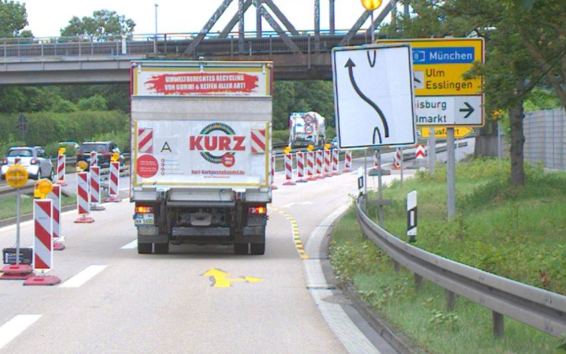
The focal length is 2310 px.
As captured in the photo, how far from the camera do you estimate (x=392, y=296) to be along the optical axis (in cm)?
2764

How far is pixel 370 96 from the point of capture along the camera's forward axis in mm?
36339

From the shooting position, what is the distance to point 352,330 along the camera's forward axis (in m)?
25.6

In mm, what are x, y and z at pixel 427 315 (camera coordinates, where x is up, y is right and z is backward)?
(-1418, 1480, -23645)

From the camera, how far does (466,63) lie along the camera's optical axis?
52.6 meters

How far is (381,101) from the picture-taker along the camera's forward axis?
36366 millimetres

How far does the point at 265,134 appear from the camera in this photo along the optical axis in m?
40.6

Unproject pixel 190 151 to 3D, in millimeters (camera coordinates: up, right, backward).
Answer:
(455, -1641, -40778)

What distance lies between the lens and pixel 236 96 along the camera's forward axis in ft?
120

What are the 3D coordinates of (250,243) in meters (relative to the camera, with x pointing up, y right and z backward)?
(-1.21, -0.60, -42.40)

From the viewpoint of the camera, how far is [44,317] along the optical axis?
26.9m

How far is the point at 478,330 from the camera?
20.9m
